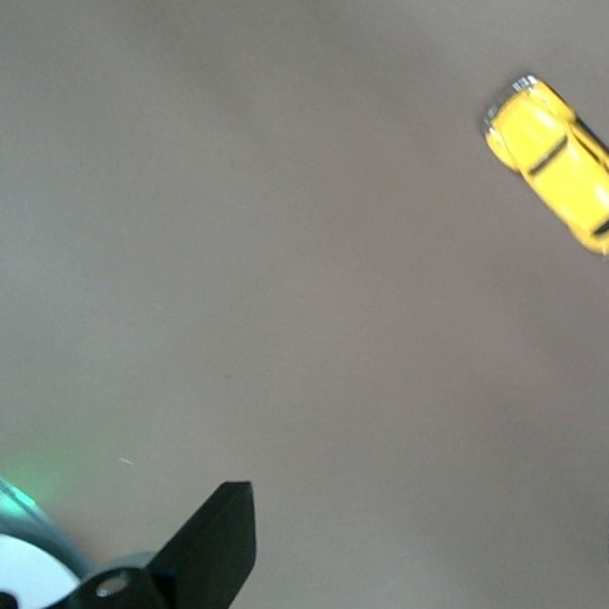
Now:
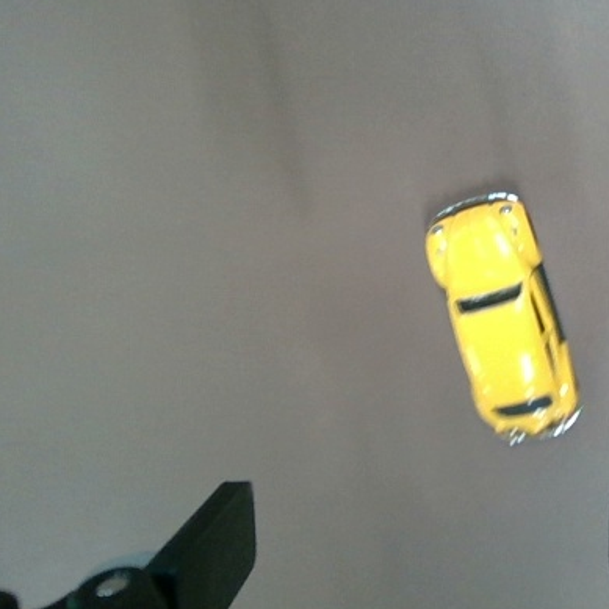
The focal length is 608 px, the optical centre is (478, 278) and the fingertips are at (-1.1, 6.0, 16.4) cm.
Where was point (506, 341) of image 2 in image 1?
[577, 181]
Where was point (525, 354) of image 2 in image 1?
[595, 184]
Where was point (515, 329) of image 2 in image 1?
[579, 170]
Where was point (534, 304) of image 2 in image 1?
[582, 144]
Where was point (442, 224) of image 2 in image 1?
[492, 124]
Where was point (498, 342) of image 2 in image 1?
[571, 185]
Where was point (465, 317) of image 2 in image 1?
[538, 178]
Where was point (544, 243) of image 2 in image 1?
[570, 99]
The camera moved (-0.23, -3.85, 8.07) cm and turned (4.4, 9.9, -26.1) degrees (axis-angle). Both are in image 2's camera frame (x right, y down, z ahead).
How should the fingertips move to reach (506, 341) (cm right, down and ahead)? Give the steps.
Match in image 1: (577, 181)
Lens distortion: small
Without the rotation = (577, 181) rotated by (-4.4, -9.9, 26.1) degrees = (496, 257)
Parallax in y = 257 - 341 = -84 px
Pixels from centre = 257 - 278 = -21 px
Depth = (focal length * move down - pixels from centre * move ahead) / parallax = (608 * (-3.85) - (-21) * 8.07) / (-84) = (-2340.8 - (-169.47)) / (-84) = -2171.33 / (-84) = 25.8 cm
Right of the camera = (x - centre x) * depth / focal length = (506 - 478) * 25.8 / 608 = 1.2 cm
Down from the camera = (y - centre y) * depth / focal length = (341 - 278) * 25.8 / 608 = 2.7 cm
Offset = (right, down, depth) - fingertips = (1.2, 2.7, 25.8) - (-1.1, 6.0, 16.4) = (2.3, -3.3, 9.4) cm
If I closed now, would that point be between the fingertips? no
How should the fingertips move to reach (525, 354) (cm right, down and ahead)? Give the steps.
Match in image 1: (595, 184)
Lens distortion: small
Without the rotation = (595, 184) rotated by (-4.4, -9.9, 26.1) degrees = (510, 267)
Parallax in y = 267 - 354 = -87 px
Pixels from centre = 267 - 278 = -11 px
Depth = (focal length * move down - pixels from centre * move ahead) / parallax = (608 * (-3.85) - (-11) * 8.07) / (-87) = (-2340.8 - (-88.77)) / (-87) = -2252.03 / (-87) = 25.9 cm
Right of the camera = (x - centre x) * depth / focal length = (525 - 478) * 25.9 / 608 = 2.0 cm
Down from the camera = (y - centre y) * depth / focal length = (354 - 278) * 25.9 / 608 = 3.2 cm
Offset = (right, down, depth) - fingertips = (2.0, 3.2, 25.9) - (-1.1, 6.0, 16.4) = (3.1, -2.8, 9.5) cm
If I closed now, would that point be between the fingertips? no
